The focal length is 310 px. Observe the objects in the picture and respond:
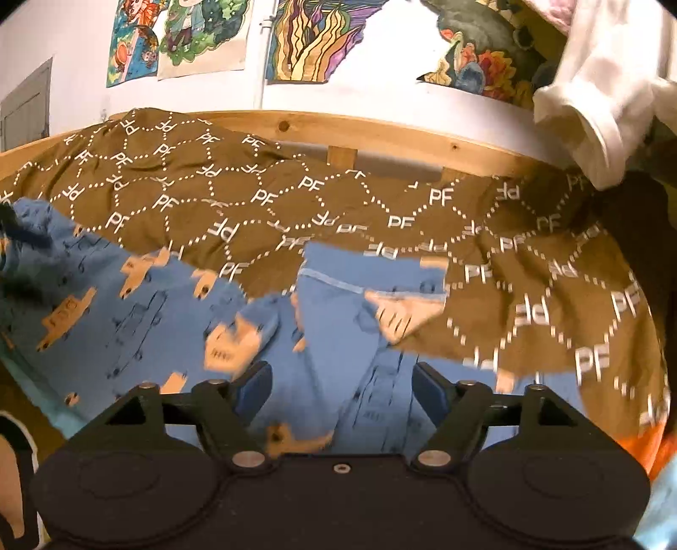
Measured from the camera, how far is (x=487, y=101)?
42.7cm

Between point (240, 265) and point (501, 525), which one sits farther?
point (240, 265)

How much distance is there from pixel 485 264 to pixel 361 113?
1.207 ft

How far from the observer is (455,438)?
6.3 cm

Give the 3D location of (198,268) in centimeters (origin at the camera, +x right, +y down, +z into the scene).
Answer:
(-16.3, -2.7, 33.0)

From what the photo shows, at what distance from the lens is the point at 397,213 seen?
16.13 inches

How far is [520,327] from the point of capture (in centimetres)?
23.2

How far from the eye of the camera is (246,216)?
1.255 feet

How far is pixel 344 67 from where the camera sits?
1.518ft

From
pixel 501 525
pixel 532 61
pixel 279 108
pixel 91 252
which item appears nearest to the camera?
pixel 501 525

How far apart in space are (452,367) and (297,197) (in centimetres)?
31.8

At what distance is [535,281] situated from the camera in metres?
0.25

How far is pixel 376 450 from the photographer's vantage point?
0.18 metres

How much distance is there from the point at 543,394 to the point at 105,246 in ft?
1.40

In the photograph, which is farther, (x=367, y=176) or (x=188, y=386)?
(x=367, y=176)

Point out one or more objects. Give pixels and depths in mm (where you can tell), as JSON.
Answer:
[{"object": "white cloth", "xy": [601, 92]}, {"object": "wooden bed rail", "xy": [380, 131], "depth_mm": 450}, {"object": "pants", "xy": [139, 313], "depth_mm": 259}, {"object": "brown bedspread", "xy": [262, 191], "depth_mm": 433}]

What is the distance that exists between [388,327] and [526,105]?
47.7 cm

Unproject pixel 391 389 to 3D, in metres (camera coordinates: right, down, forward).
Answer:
(0.035, 0.072, 0.224)
